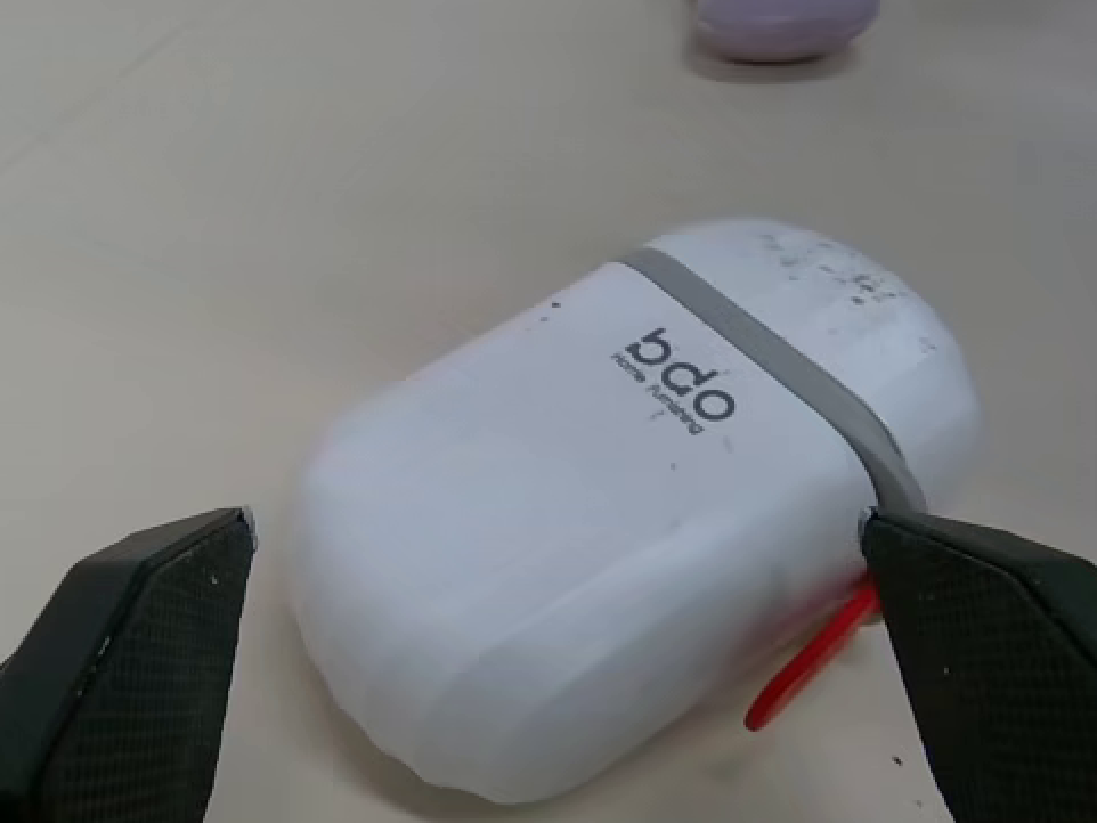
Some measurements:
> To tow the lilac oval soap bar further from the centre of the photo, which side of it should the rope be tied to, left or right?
right
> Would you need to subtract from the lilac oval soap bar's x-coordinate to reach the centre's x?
yes
